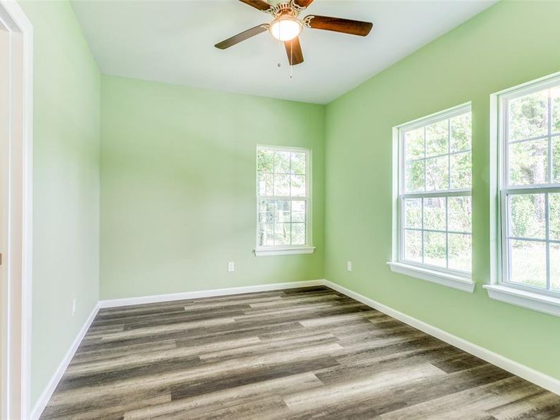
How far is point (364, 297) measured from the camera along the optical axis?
3.60 metres

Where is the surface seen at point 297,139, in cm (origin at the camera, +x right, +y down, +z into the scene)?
(26, -105, 429)

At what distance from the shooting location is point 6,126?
4.42 ft

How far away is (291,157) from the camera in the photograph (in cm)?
433

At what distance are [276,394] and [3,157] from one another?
200 centimetres

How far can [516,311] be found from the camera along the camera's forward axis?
209 cm

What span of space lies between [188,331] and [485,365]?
8.17 ft

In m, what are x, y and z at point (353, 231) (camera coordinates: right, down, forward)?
(0.97, 0.28, 3.83)

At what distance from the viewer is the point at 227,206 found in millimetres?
3865

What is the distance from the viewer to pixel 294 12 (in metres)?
1.94

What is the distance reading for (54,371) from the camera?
1844 millimetres

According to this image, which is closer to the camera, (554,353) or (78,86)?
(554,353)

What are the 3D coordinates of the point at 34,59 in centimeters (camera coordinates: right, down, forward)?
(-136, -83, 154)

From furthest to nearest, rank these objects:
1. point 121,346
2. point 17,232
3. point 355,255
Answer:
point 355,255 → point 121,346 → point 17,232

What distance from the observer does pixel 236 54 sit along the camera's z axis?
291cm

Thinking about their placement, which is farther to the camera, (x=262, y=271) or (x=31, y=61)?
(x=262, y=271)

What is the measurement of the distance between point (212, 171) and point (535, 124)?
127 inches

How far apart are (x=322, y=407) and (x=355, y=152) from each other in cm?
292

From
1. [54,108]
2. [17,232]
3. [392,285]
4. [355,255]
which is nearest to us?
[17,232]

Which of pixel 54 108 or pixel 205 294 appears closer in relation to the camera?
pixel 54 108

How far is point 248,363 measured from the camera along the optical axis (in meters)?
2.19

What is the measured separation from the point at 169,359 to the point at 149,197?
1.99 m

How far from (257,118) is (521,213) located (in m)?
3.11
